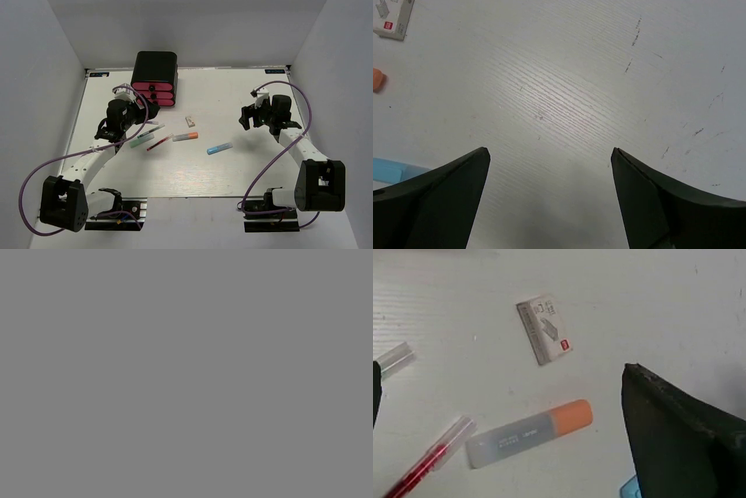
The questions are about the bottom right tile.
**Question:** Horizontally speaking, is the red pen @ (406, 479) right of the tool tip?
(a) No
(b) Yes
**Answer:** a

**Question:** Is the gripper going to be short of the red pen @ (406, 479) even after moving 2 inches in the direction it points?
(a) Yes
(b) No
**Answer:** b

